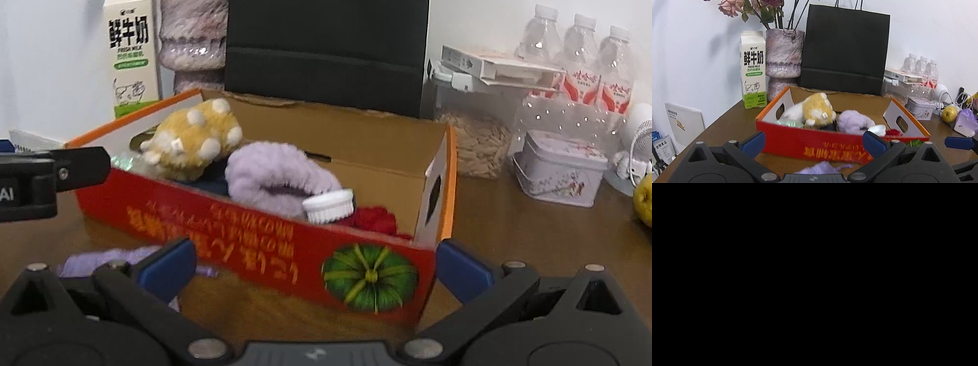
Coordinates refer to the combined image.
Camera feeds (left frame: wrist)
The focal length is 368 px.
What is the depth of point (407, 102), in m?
0.405
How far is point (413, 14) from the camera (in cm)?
36.7
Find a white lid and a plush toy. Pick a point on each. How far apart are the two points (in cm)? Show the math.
White lid: at (329, 206), depth ≈ 28.2 cm
Plush toy: at (198, 139), depth ≈ 29.3 cm
Gap across the image ≈ 12.0 cm
Depth gap = 29.3 - 28.2 = 1.1 cm
Straight-line distance = √(gap across the image² + depth gap²) = √(12.0² + 1.1²) = 12.1 cm
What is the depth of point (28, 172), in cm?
10.5
